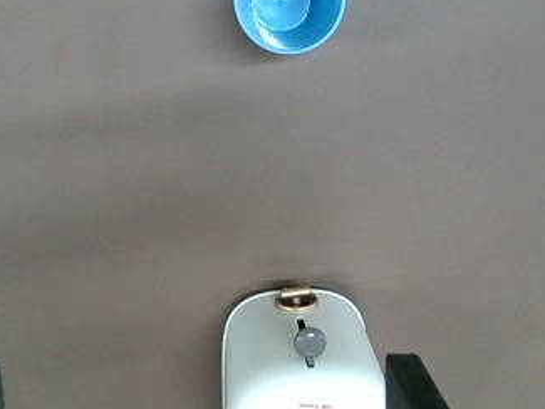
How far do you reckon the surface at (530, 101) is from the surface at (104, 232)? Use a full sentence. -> The actual distance between the surface at (530, 101) and the surface at (104, 232) is close to 41.6 cm.
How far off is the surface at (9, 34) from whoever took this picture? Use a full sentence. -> From where the picture was taken, the surface at (9, 34) is about 56.1 cm away.
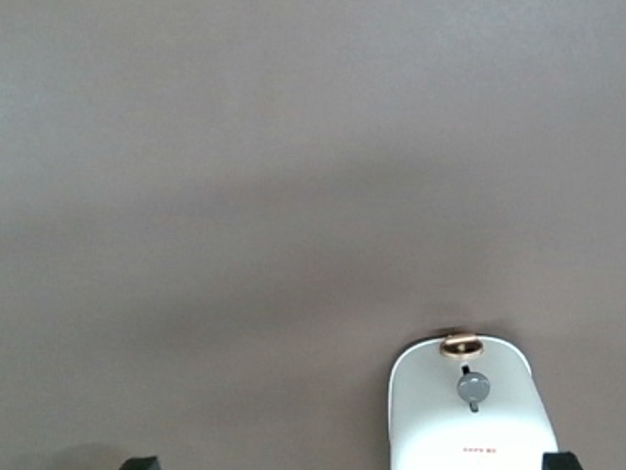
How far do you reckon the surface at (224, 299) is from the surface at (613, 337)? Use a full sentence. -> The actual distance between the surface at (224, 299) and the surface at (613, 337) is close to 37.5 cm.
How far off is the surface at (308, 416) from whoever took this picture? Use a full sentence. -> From where the picture was taken, the surface at (308, 416) is about 65.2 cm away.
